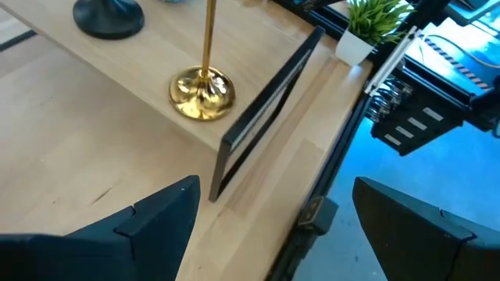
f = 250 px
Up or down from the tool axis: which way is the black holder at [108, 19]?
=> up
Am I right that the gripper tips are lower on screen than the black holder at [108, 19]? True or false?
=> true
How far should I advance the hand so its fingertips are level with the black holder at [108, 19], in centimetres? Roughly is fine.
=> about 19 cm
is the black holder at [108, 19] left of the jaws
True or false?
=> true
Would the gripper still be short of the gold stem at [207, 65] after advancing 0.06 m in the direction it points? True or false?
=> true
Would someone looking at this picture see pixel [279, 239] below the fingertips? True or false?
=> true
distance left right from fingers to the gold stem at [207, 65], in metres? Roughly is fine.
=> 0.05 m to the left
